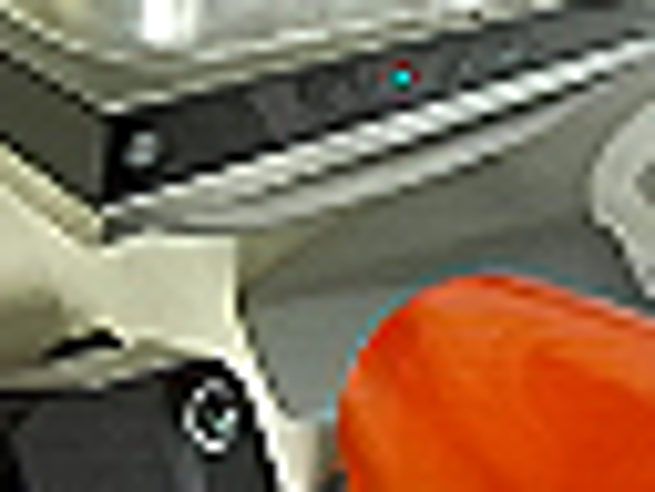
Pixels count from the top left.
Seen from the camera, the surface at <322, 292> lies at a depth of 1095 mm.
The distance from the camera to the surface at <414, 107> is 408 mm.
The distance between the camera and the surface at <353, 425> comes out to 169 mm.
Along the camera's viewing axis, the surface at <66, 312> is 1036 mm out.
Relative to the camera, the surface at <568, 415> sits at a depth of 135 mm.
